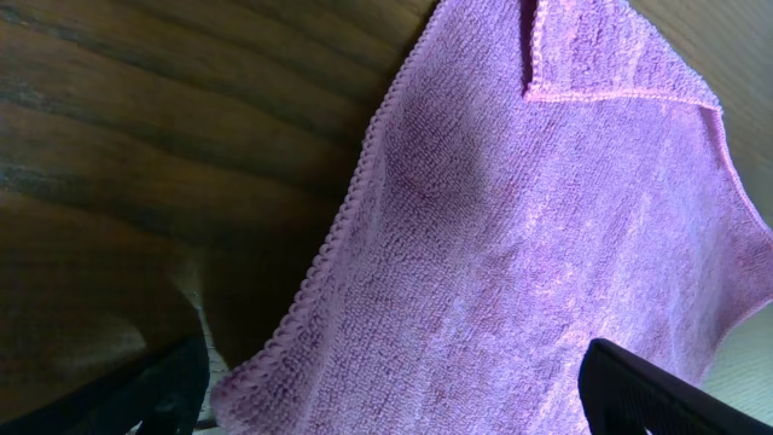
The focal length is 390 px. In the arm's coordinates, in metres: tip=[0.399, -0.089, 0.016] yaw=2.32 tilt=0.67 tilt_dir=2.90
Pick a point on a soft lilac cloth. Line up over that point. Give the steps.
Soft lilac cloth: at (548, 225)
Spot straight below the gripper: (342, 326)
Offset right in the image ≈ 0.095 m
Offset up in the image ≈ 0.024 m
Image right, in the arm's axes = (cos(yaw), sin(yaw)) = (cos(2.32), sin(2.32)) = (-0.681, 0.732)
Image up, in the arm's axes = (-sin(yaw), cos(yaw)) = (-0.732, -0.681)
Move = offset right × image right + offset up × image up = 0.095 × (-0.681, 0.732) + 0.024 × (-0.732, -0.681) = (-0.082, 0.053) m
Target = tip + move = (0.399, -0.089) + (-0.082, 0.053) = (0.317, -0.036) m
Distance to move = √((-0.082)² + 0.053²) = 0.098 m
Lined up already (within 0.02 m)? 0.098 ≥ 0.02, so no
